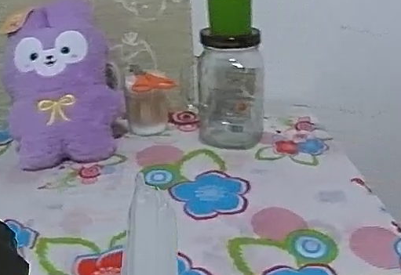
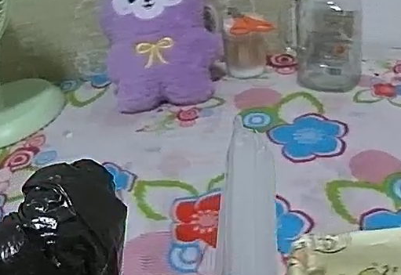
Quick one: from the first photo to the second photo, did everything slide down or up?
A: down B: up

B: up

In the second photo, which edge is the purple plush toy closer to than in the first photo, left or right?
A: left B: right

B: right

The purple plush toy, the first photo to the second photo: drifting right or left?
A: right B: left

A: right

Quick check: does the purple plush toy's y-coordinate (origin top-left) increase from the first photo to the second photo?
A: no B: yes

A: no

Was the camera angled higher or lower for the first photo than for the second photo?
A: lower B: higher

B: higher

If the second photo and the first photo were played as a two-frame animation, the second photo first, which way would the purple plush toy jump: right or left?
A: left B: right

A: left

